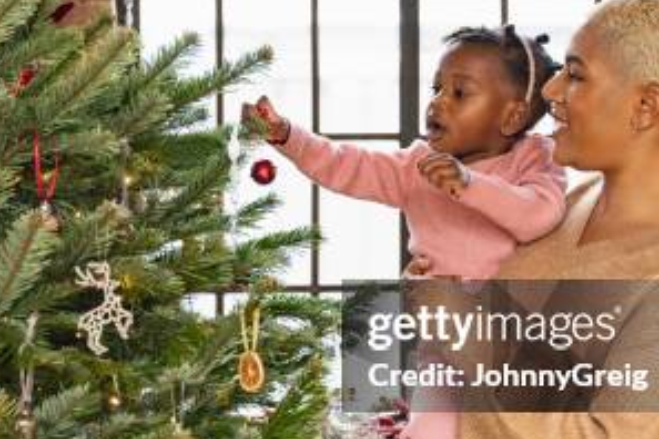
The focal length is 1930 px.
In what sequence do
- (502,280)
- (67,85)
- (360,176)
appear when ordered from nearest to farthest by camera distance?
(67,85)
(502,280)
(360,176)

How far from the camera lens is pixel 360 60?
196 inches

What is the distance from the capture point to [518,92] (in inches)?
102

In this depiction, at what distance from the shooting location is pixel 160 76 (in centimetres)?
206

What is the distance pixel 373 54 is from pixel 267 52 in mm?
2817

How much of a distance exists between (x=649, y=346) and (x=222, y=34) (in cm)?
301

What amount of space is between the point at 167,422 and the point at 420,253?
2.60 ft

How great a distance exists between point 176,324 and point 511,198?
1.74 ft

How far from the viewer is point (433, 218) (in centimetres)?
258

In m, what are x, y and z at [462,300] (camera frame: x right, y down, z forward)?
(0.16, 0.10, 2.38)

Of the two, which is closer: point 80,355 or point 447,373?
point 80,355

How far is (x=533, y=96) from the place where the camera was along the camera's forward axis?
102 inches

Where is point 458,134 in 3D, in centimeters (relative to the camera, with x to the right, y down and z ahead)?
(17, -11, 259)

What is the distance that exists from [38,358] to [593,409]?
0.63 m

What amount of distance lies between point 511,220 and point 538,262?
0.15m

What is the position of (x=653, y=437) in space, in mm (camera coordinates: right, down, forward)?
(341, 231, 2063)

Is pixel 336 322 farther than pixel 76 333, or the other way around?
pixel 336 322

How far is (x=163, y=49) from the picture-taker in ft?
6.84

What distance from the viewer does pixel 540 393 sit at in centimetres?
215

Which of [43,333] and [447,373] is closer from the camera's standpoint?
[43,333]

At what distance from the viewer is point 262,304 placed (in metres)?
2.19

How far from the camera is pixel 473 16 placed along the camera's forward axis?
16.5 feet

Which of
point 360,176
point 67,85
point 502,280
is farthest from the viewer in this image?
point 360,176
